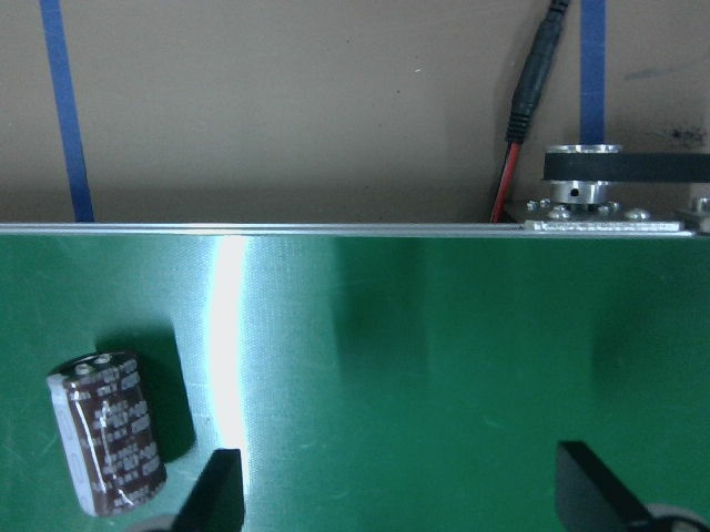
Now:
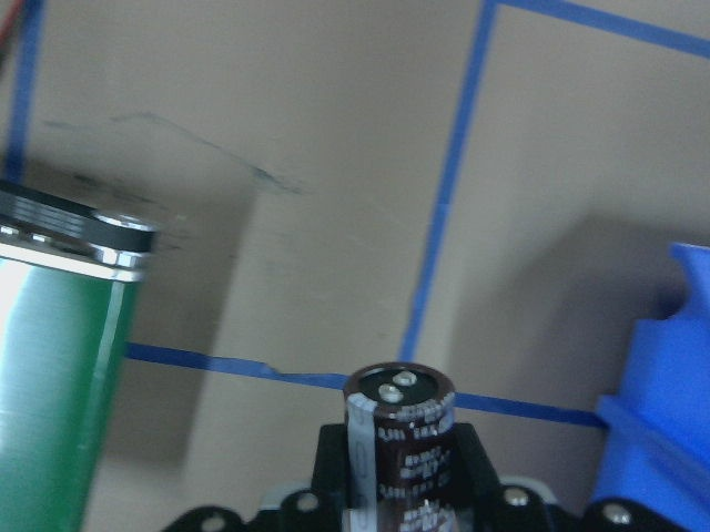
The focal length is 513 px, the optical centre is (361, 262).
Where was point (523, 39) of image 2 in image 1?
out of view
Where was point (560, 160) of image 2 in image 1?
out of view
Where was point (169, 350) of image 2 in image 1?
out of view
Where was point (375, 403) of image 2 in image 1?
moved
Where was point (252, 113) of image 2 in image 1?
out of view
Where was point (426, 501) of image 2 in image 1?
moved
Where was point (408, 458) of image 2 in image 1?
moved
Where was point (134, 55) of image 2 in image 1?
out of view
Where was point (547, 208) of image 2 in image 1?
out of view
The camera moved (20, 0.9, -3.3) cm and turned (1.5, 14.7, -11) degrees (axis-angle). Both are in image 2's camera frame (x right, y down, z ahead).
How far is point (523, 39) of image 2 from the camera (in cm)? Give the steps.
Same point in image 1: out of view, so can't triangulate
Estimated depth ≈ 28.4 cm
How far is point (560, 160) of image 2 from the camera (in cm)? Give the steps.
Same point in image 1: out of view, so can't triangulate
Estimated depth ≈ 29.7 cm
